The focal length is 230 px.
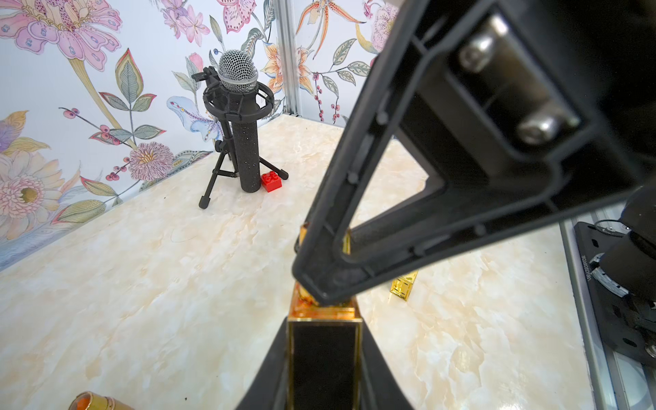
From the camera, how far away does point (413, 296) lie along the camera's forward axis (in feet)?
0.980

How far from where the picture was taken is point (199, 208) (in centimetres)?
43.4

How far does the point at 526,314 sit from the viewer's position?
279 mm

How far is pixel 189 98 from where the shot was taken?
0.536 metres

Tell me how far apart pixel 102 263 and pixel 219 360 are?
253 millimetres

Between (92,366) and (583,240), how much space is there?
65.7 cm

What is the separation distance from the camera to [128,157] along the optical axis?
1.541 ft

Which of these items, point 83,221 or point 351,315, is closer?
point 351,315

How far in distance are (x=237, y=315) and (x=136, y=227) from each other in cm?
26.4

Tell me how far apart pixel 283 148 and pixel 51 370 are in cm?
49.6

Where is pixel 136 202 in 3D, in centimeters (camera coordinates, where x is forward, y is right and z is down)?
(45.1, -37.0, 0.5)

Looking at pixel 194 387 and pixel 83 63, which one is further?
pixel 83 63

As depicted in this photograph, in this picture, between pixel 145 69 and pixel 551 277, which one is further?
pixel 145 69

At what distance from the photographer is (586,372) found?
23.6cm

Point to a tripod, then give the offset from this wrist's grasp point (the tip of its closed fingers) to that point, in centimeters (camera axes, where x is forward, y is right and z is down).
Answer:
(238, 117), offset (21.8, -11.8, -15.6)

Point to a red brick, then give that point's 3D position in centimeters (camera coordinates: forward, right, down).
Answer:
[272, 181], at (46.0, -10.5, -3.3)

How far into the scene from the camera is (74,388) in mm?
236

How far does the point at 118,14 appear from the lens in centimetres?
39.5

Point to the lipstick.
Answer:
[325,363]

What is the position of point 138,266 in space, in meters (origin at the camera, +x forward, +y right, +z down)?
(0.342, -0.278, 0.094)
